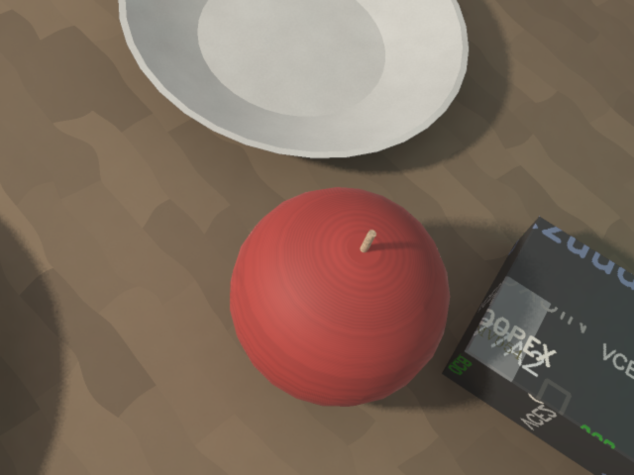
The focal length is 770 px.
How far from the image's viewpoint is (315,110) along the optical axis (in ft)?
1.157

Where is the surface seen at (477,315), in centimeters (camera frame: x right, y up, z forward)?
(6.5, -3.1, 31.0)

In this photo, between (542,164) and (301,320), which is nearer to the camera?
(301,320)

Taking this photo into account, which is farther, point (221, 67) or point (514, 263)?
point (221, 67)

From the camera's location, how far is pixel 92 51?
1.144ft

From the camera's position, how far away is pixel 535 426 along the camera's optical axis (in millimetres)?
294

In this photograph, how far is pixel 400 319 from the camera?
240 mm

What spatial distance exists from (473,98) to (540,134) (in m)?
0.038

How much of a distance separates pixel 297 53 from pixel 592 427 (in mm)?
211

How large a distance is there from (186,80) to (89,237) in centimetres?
8.2

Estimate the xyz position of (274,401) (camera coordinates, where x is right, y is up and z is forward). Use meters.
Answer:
(-0.016, -0.061, 0.287)

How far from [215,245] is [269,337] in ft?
0.261

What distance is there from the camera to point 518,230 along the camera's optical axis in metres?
0.347

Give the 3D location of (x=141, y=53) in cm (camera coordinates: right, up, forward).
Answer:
(-7.5, 7.8, 32.5)

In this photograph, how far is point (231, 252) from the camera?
31.3cm

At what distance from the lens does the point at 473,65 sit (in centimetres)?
39.2

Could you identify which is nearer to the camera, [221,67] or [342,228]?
[342,228]

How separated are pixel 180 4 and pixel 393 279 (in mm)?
194

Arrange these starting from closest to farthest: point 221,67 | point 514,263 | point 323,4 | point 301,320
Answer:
point 301,320 → point 514,263 → point 221,67 → point 323,4

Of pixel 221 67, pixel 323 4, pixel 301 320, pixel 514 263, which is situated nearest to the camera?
pixel 301 320

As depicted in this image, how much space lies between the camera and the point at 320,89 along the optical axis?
35.9 cm

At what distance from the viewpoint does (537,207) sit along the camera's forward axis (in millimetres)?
356

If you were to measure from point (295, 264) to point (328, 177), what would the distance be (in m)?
0.107
